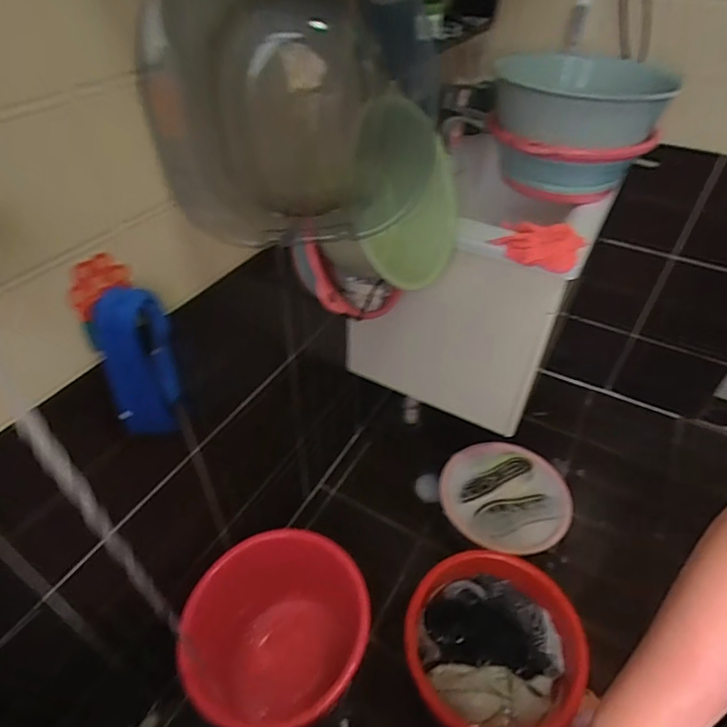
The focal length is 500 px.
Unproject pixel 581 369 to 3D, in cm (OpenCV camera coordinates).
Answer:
(81.2, 2.3, 184.9)

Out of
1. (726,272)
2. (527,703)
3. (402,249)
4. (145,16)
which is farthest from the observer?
(726,272)

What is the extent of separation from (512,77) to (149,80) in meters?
0.719

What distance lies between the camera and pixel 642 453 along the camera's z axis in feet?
5.422

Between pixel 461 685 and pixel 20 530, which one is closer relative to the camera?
pixel 20 530

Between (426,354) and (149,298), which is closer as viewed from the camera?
(149,298)

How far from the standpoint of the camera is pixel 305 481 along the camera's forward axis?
1488 mm

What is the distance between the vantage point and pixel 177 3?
1.633 ft

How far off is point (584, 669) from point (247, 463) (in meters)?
0.904

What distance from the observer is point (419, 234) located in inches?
33.55

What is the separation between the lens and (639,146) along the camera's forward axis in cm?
97.4

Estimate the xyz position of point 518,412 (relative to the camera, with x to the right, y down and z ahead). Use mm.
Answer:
(381, 121, 1215)

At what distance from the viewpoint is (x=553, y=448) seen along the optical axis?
164.3 centimetres

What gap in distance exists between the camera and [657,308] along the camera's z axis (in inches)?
62.13

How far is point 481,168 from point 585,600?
1.178 m

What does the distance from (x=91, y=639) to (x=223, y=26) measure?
0.938 m

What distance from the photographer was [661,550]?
1415 millimetres

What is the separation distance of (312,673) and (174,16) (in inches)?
51.63

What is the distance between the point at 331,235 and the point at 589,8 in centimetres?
103.5

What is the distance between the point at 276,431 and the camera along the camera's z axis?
1.322m

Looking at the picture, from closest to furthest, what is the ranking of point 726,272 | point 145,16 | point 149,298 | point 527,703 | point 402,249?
1. point 145,16
2. point 149,298
3. point 402,249
4. point 527,703
5. point 726,272

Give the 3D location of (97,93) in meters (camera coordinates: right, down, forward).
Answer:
(-0.286, -0.291, 0.533)

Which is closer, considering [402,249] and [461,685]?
[402,249]
